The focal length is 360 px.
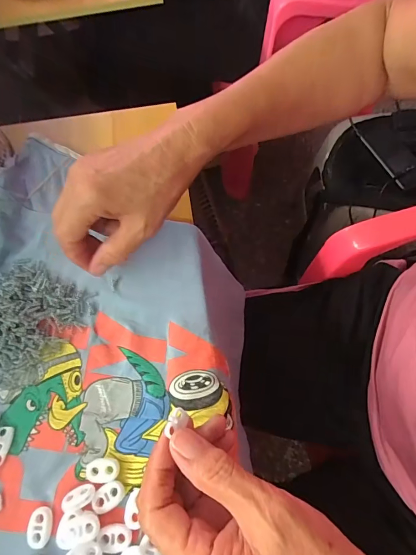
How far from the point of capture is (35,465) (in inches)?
10.20

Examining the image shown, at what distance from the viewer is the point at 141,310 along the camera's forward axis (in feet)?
0.999

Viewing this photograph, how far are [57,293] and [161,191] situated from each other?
0.132 metres

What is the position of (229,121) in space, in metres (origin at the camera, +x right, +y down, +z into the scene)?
(0.016, -0.117, 0.266)

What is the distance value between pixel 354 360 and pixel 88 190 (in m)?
0.322

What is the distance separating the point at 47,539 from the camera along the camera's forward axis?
0.779ft

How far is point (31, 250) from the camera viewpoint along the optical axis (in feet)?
1.092

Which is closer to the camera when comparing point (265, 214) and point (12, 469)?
point (12, 469)

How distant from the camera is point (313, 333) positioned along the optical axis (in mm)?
412

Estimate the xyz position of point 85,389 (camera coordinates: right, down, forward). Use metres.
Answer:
(-0.096, 0.087, 0.280)

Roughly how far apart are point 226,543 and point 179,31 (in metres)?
0.859

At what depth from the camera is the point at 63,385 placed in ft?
0.922

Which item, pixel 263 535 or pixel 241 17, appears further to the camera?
pixel 241 17

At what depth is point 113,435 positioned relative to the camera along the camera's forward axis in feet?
0.868

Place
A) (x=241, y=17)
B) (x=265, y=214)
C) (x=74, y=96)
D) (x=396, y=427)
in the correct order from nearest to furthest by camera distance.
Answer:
(x=396, y=427)
(x=241, y=17)
(x=74, y=96)
(x=265, y=214)

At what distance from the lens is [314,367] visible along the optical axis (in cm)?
40.6

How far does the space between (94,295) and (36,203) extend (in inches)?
4.87

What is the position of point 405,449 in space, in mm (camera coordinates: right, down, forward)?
(172, 150, 319)

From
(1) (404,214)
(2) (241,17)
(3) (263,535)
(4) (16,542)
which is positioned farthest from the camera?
(2) (241,17)

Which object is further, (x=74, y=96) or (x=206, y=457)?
(x=74, y=96)

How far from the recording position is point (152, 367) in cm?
28.4

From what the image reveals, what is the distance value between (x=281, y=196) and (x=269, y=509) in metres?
0.881

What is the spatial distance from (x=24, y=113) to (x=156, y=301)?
0.682 metres
